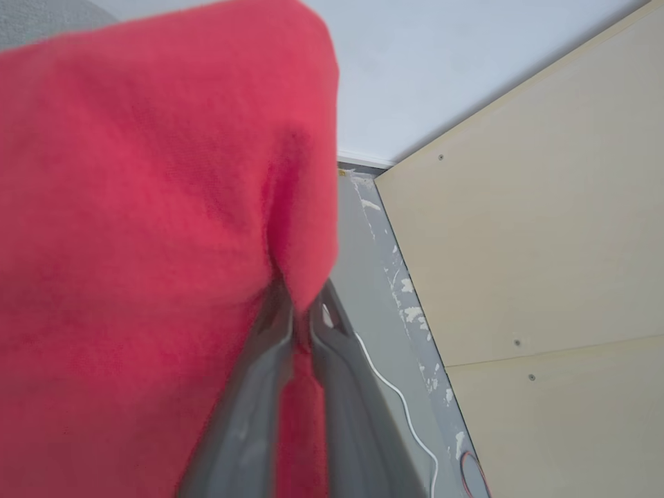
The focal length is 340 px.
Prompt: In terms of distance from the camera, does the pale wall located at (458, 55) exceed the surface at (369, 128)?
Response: no

